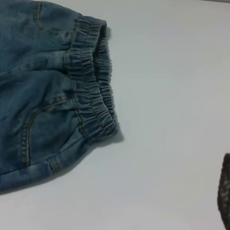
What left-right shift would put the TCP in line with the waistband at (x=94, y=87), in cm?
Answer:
3.2 centimetres to the right
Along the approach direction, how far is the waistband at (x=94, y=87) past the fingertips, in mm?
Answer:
Roughly 346 millimetres
